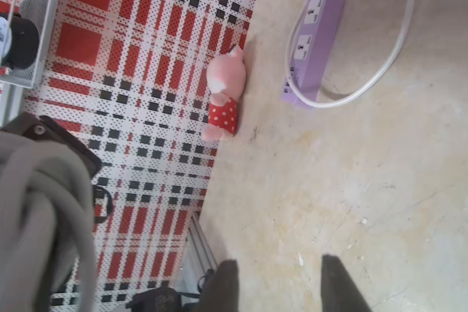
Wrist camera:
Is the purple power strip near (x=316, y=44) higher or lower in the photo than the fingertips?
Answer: higher
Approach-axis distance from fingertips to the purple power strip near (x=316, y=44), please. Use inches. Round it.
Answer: 13 inches
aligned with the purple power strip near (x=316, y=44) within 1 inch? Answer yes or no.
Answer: no
